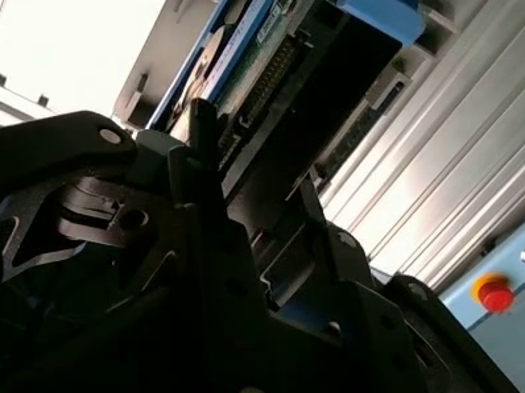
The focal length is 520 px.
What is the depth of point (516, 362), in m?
0.565
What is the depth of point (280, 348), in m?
0.083
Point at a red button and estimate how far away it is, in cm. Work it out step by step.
Pixel: (496, 297)
Endpoints: (484, 284), (507, 307)
Span in pixels = √((507 - 484)² + (307 - 284)²) = 33 px
Real span ≈ 3.1 cm
Depth = focal length · real span / span in pixels = 520 · 3.1 / 33 = 48.8 cm
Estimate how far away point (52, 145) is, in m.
0.100
